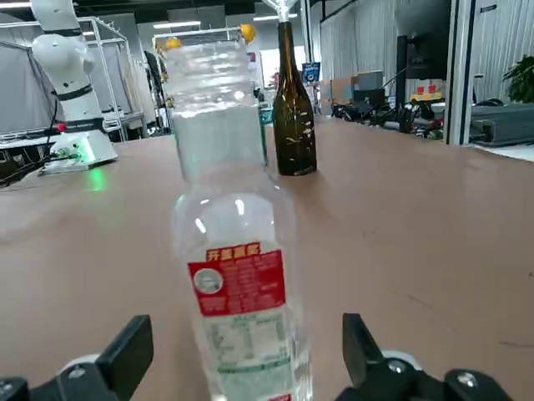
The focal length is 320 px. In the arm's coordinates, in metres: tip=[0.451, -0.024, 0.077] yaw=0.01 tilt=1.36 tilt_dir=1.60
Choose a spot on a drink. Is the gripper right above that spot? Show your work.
Drink: pixel (238, 251)
Where the gripper would land: (250, 315)
Gap right in the image ≈ 0.000 m
Gap up in the image ≈ -0.008 m, after correcting for the viewing angle (in raw pixels, the point is above the landing spot)
Image right, in the arm's axes = (cos(yaw), sin(yaw)) = (cos(0.01), sin(0.01)) = (1.000, 0.010)
Image up, in the arm's axes = (-sin(yaw), cos(yaw)) = (-0.010, 1.000)
Move = gap right × image right + gap up × image up = 0.000 × (1.000, 0.010) + (-0.008) × (-0.010, 1.000) = (0.000, -0.008) m
Goal = tip + move = (0.451, -0.024) + (0.000, -0.008) = (0.451, -0.032) m
Distance to move = √(0.000² + (-0.008)²) = 0.008 m
Lined up (within 0.02 m)? 0.008 < 0.02, so yes
